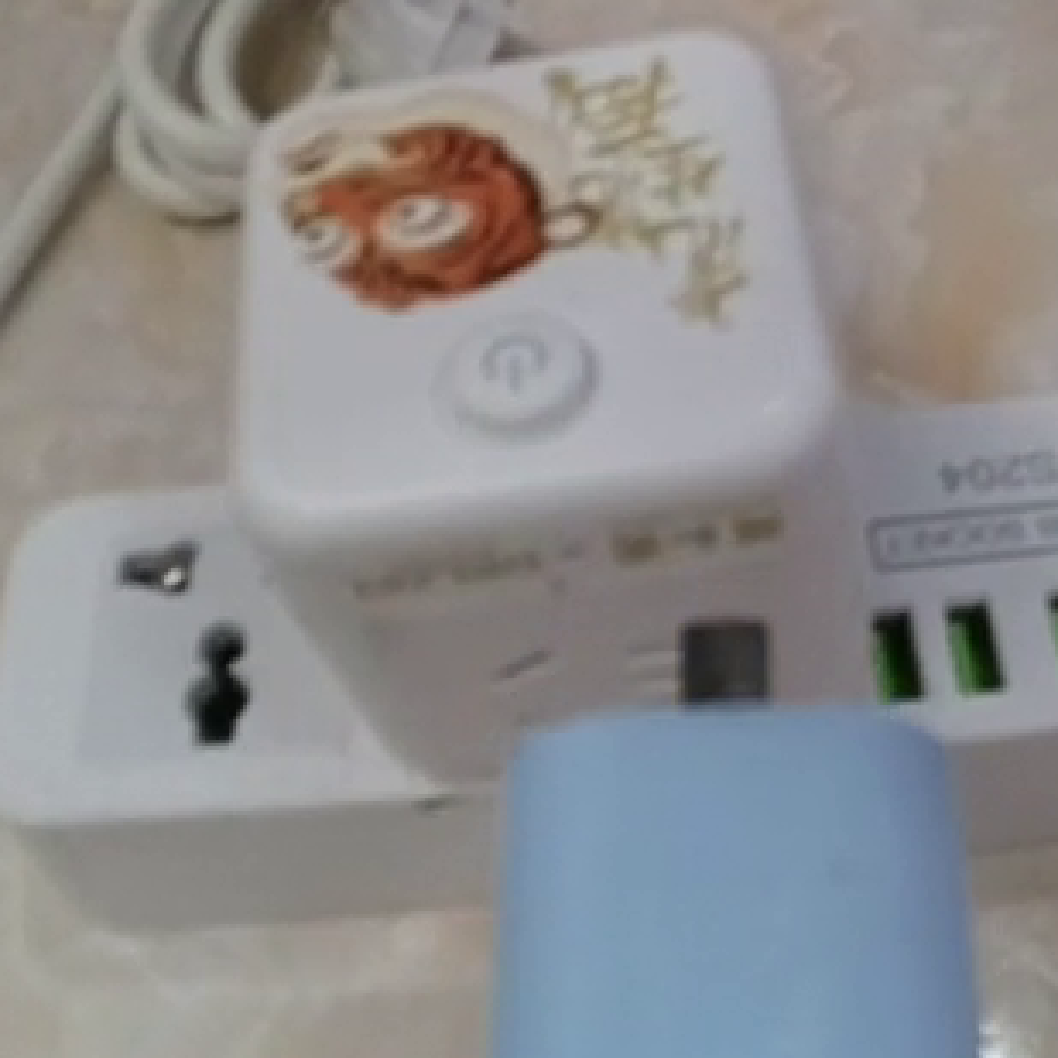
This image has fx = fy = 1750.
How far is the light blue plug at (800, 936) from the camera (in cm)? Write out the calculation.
Actual size: about 2.5 cm
Edges: (498, 936), (970, 936)
Size in pixels = 970 - 498 = 472 px
Depth = focal length * actual size / size in pixels = 1750 * 2.5 / 472 = 9.3 cm
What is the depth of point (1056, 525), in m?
0.212
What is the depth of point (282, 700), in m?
0.203
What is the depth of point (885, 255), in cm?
28.5
